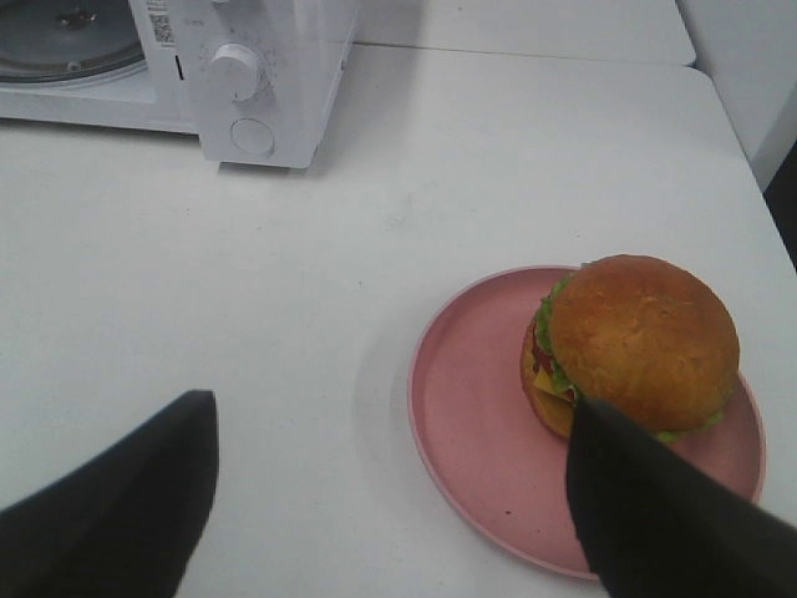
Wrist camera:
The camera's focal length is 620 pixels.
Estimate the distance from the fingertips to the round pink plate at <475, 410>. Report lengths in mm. 287 mm away.
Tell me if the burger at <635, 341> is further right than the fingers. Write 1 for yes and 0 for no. 1
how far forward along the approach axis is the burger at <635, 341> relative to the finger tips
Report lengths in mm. The burger at <635, 341>: 167 mm.
